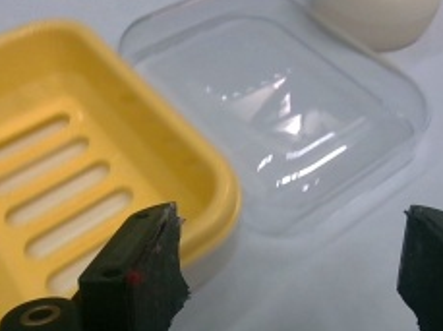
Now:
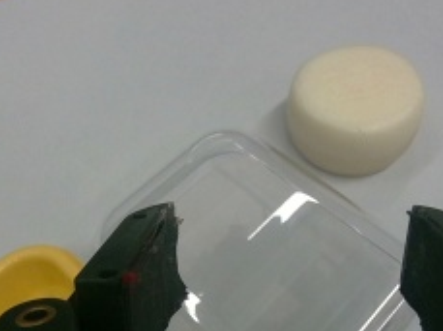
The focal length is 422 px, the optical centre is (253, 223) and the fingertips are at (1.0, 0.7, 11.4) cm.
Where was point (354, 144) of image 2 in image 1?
[378, 2]
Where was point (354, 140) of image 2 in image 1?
out of view
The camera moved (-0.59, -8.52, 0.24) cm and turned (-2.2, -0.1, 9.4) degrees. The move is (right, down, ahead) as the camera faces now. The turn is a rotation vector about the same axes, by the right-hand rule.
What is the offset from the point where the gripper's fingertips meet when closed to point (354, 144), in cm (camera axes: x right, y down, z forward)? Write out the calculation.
In image 1: (378, 2)
Lens distortion: small
With the camera's turn undone = (378, 2) rotated by (2.2, 0.1, -9.4) degrees = (342, -37)
Parallax in y = -37 - 144 = -181 px
Pixels from centre = -37 - 223 = -260 px
Depth = (focal length * move down - pixels from centre * move ahead) / parallax = (422 * (-8.52) - (-260) * 0.24) / (-181) = (-3595.44 - (-62.4)) / (-181) = -3533.04 / (-181) = 19.5 cm
Right of the camera = (x - centre x) * depth / focal length = (354 - 253) * 19.5 / 422 = 4.7 cm
Down from the camera = (y - centre y) * depth / focal length = (144 - 223) * 19.5 / 422 = -3.7 cm
From the fingertips = (right, down, depth) - fingertips = (4.7, -3.7, 19.5) - (1.0, 0.7, 11.4) = (3.7, -4.4, 8.1) cm
Between the fingers? no
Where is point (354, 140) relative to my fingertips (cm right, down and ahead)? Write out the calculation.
In image 1: out of view, so can't triangulate
Estimated depth ~ 19.0 cm
Right of the camera = (x - centre x) * depth / focal length = (354 - 253) * 19.0 / 422 = 4.5 cm
Down from the camera = (y - centre y) * depth / focal length = (140 - 223) * 19.0 / 422 = -3.7 cm
From the fingertips = (right, down, depth) - fingertips = (4.5, -3.7, 19.0) - (1.0, 0.7, 11.4) = (3.5, -4.4, 7.6) cm
Between the fingers? no
